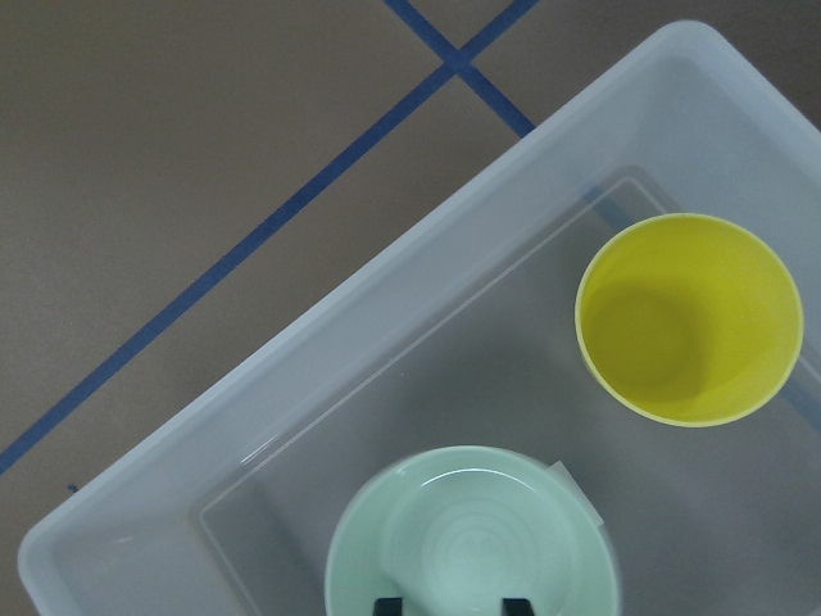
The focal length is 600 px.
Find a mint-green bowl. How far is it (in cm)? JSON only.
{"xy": [459, 529], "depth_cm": 27.4}
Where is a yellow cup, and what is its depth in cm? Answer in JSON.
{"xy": [690, 317], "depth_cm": 27.2}
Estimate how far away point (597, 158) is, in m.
0.280
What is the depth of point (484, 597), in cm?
27.0
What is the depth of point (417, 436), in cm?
30.3
